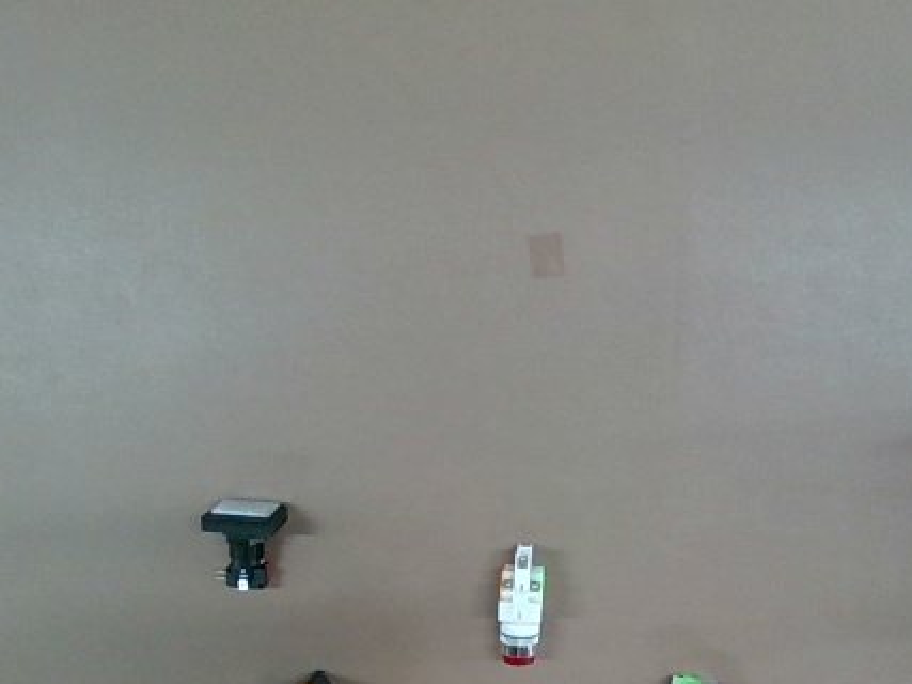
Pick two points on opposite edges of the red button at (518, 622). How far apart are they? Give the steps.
Physical size ≈ 8.5 cm
Endpoints: (516, 666), (524, 546)
Apparent size = √((524 − 516)² + (666 − 546)²) = 120 px
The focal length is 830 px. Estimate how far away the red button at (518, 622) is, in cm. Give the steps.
Distance = focal length × physical size ÷ apparent size = 830 × 8.5 ÷ 120 = 58.8 cm
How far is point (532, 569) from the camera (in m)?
0.583
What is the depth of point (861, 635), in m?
0.619
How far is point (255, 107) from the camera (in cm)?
57.2
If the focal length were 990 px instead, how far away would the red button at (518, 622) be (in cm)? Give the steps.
Distance = focal length × physical size ÷ apparent size = 990 × 8.5 ÷ 120 = 70.1 cm
